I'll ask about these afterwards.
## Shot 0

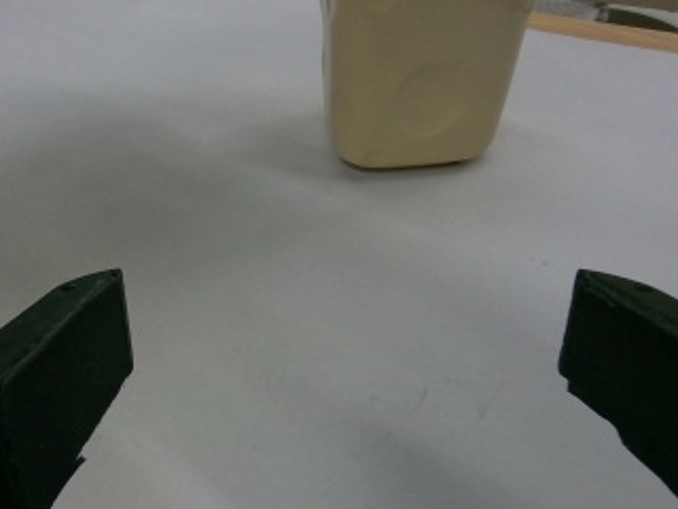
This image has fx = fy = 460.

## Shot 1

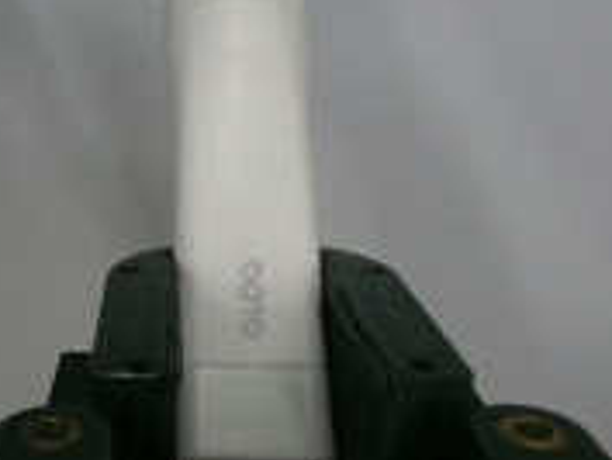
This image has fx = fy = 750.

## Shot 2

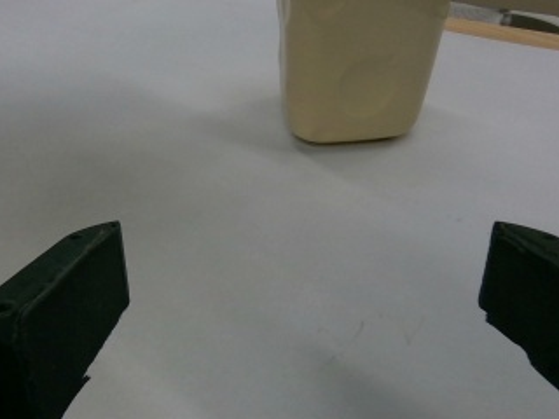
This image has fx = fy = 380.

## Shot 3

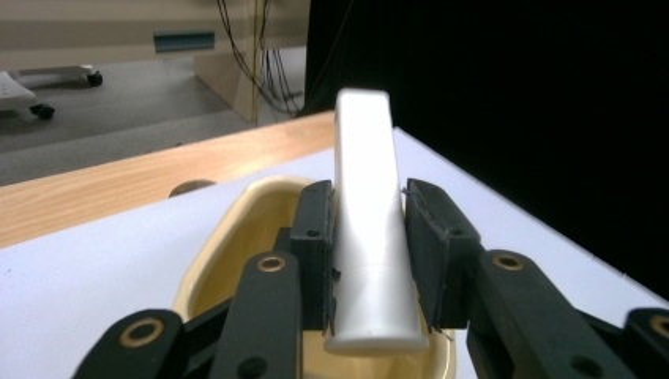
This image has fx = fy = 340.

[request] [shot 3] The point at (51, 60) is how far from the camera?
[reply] ~101.7 cm
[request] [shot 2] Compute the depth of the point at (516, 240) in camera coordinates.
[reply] ~8.1 cm
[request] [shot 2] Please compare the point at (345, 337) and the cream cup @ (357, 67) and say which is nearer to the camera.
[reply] The point at (345, 337)
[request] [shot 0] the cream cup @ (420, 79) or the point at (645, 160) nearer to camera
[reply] The cream cup @ (420, 79)
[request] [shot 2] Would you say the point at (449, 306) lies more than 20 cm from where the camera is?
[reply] No
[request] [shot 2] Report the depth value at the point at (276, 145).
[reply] ~24.3 cm
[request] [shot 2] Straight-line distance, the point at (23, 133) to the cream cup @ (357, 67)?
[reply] ~23.4 cm
